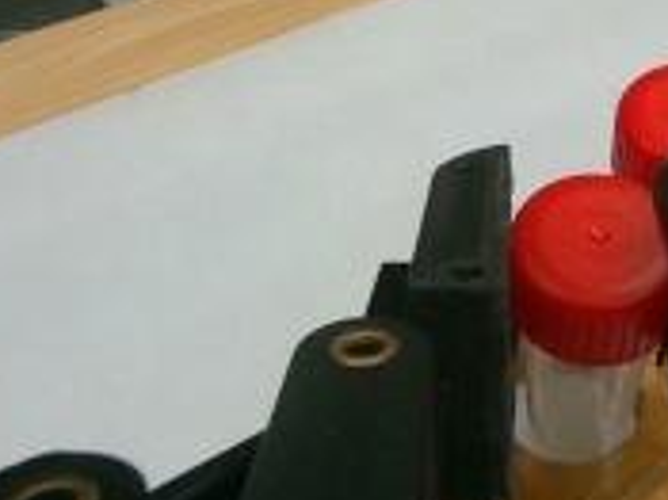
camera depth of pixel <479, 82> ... 0.317 m
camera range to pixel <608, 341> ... 0.081 m
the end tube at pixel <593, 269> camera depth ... 0.081 m
